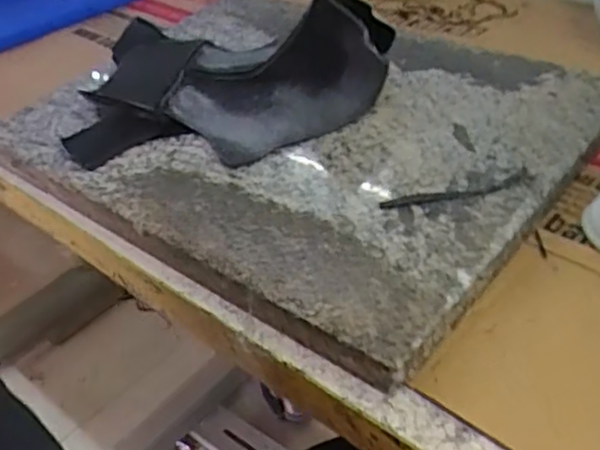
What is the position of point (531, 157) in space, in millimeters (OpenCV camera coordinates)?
(145, -43, 409)

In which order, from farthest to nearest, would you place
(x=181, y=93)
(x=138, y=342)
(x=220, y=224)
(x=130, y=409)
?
(x=138, y=342), (x=130, y=409), (x=181, y=93), (x=220, y=224)

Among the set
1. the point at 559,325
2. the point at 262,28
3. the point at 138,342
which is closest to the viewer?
the point at 559,325

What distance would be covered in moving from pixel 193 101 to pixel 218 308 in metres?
0.18

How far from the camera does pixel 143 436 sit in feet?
3.92

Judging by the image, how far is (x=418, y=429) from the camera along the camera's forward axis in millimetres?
306

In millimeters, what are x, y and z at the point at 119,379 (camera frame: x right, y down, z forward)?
(-356, 305, 1288)

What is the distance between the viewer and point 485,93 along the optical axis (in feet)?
1.55

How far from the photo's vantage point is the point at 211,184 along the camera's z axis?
432mm

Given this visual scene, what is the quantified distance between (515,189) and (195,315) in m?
0.21

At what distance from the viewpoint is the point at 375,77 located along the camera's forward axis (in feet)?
1.51

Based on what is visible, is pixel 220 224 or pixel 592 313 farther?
pixel 220 224

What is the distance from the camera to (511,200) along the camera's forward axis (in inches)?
14.98

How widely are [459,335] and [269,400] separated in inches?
34.01

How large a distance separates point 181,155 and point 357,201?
137mm

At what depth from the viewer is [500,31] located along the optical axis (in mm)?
605

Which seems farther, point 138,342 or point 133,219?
point 138,342

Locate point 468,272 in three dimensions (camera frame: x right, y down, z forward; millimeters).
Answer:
(89, 25, 343)

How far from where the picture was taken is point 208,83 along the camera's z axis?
52.0 cm

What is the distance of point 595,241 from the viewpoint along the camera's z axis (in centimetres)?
37.5

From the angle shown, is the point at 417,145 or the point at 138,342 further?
the point at 138,342

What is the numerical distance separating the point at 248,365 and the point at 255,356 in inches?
0.55

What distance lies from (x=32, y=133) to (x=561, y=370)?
1.346ft
